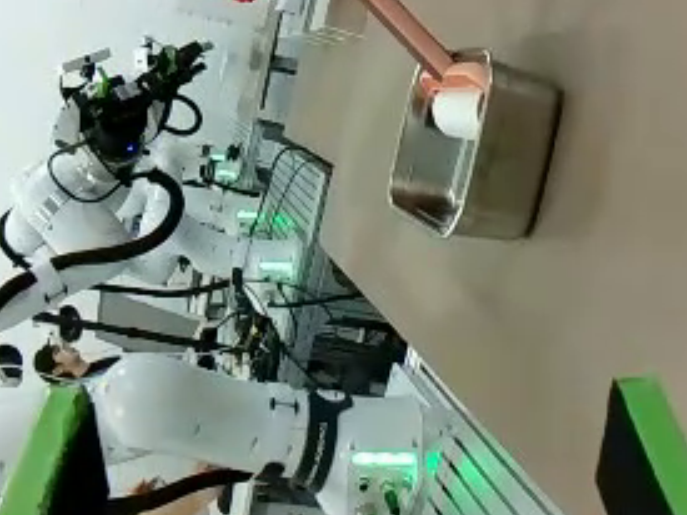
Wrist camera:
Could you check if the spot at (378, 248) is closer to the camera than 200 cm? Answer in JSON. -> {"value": true}
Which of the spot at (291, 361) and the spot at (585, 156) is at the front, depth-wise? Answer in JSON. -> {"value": "spot at (585, 156)"}
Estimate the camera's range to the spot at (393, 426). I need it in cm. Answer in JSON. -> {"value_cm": 109.2}
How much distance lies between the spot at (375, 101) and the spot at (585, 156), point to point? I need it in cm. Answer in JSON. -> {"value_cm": 56.4}
